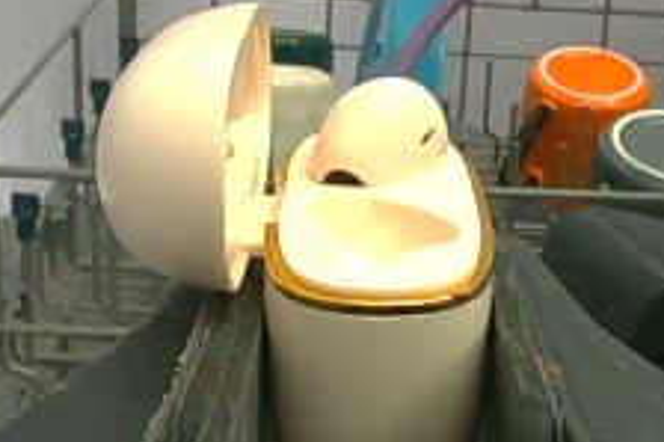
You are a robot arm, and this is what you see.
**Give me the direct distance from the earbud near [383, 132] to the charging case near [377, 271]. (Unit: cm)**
Straight line: 1.7 centimeters.

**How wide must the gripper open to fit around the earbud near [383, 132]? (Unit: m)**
About 0.014 meters across.

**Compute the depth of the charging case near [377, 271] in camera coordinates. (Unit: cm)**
I'd say 10.8 centimeters.

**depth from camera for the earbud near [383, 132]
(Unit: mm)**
It's roughly 119 millimeters from the lens.

